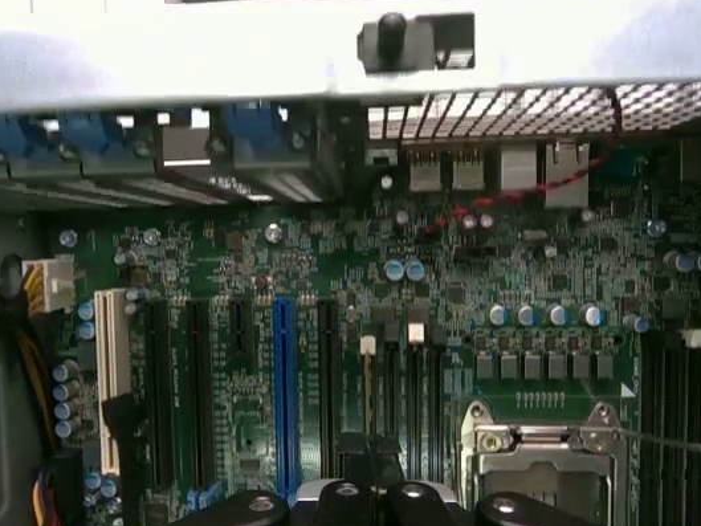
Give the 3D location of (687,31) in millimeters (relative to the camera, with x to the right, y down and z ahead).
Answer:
(54, -37, 86)

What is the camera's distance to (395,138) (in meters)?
0.201

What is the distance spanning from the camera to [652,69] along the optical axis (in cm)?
8.6

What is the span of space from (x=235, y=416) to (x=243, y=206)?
3.93 inches

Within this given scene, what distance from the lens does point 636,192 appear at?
0.234 m

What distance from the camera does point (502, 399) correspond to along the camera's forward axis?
0.238 metres

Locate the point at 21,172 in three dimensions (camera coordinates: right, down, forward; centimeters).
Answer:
(-8.8, -2.4, 13.6)

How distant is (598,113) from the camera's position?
169 mm

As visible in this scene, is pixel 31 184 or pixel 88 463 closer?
pixel 31 184

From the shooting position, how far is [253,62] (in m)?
0.089

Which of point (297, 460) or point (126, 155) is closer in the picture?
point (126, 155)

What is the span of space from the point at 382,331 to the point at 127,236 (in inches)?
5.06

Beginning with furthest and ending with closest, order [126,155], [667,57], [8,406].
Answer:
[8,406] → [126,155] → [667,57]

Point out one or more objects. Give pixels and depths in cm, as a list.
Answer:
- processor socket (543, 445): 23.3 cm

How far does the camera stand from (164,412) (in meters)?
0.245

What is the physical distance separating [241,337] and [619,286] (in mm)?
170

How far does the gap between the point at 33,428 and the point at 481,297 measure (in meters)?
0.221

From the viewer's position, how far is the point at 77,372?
247 millimetres
